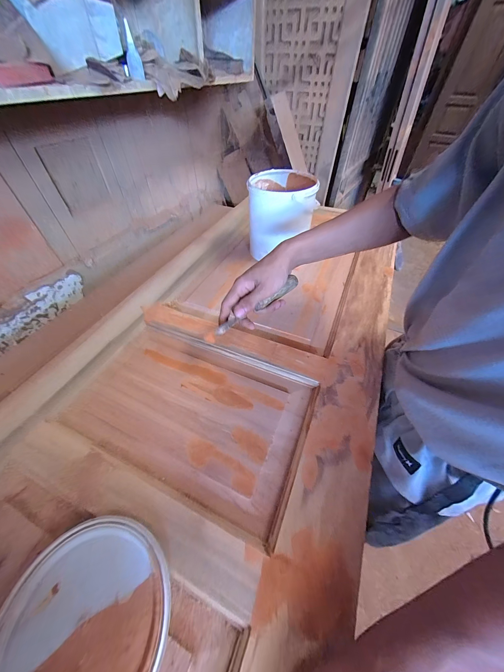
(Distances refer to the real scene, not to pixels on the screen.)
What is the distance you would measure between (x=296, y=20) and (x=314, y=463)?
1728 mm

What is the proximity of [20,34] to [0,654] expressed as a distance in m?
0.93

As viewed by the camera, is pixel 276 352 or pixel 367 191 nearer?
pixel 276 352

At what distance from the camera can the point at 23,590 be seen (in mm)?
257

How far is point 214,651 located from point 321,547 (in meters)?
0.15

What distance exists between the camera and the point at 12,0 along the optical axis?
428 mm

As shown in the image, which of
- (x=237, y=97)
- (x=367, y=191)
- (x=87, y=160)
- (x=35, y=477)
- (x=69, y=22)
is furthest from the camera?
(x=367, y=191)

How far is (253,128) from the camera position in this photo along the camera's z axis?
1.29 m

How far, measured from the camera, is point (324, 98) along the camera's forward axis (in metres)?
1.15

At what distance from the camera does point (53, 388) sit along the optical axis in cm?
42.1

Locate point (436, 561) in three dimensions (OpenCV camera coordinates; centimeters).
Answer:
(74.8, 91.6, 93.7)

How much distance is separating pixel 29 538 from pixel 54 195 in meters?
0.89

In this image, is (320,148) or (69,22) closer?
(69,22)

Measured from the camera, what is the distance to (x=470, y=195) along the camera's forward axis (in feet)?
0.80

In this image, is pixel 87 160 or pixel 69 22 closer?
pixel 69 22

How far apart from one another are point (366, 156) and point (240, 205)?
1.44 m

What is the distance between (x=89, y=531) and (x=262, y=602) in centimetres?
21.9

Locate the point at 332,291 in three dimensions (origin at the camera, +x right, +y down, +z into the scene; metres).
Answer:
(0.208, -0.114, 0.595)

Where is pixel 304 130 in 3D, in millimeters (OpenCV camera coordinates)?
(283, -1103, 1238)

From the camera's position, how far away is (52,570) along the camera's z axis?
0.27m

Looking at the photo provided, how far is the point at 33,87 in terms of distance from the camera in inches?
17.06

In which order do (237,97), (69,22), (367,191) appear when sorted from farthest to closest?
1. (367,191)
2. (237,97)
3. (69,22)

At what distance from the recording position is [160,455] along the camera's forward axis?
354 mm
